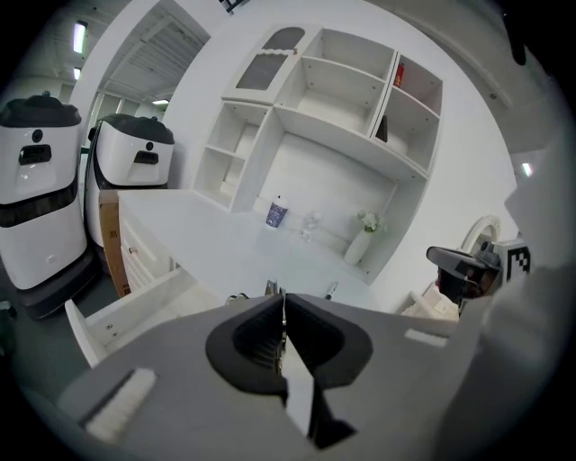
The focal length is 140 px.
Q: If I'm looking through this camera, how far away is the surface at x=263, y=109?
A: 18.8 inches.
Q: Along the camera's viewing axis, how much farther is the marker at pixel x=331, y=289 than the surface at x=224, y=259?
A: 1.9 inches.
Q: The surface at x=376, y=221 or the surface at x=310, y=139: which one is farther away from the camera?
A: The surface at x=310, y=139.
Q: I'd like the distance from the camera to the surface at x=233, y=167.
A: 31.8 inches.
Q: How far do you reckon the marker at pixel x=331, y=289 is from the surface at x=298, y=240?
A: 12.2 inches.
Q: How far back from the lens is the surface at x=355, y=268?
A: 23.6 inches.
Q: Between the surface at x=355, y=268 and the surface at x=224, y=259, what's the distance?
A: 23.1 inches.
